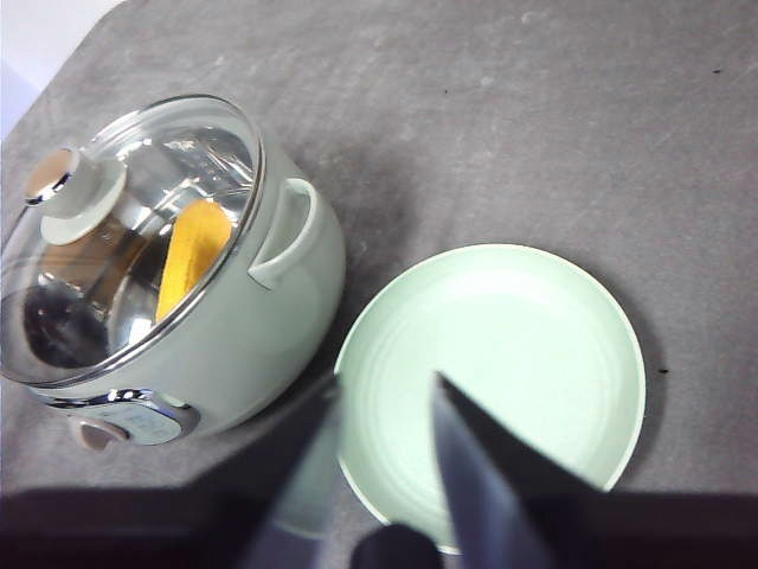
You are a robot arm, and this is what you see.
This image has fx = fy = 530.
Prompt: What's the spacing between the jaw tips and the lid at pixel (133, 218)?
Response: 40.6 centimeters.

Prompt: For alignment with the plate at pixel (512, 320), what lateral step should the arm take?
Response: Right by 8.5 centimeters.

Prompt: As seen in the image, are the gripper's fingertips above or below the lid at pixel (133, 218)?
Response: Below.

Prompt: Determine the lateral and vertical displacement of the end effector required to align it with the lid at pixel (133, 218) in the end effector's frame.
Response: Left by 22.0 centimeters; down by 4.4 centimeters.

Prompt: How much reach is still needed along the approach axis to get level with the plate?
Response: 21.7 centimeters.

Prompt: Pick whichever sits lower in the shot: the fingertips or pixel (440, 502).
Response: Pixel (440, 502).

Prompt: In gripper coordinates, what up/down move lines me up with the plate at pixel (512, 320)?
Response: Down by 8.4 centimeters.

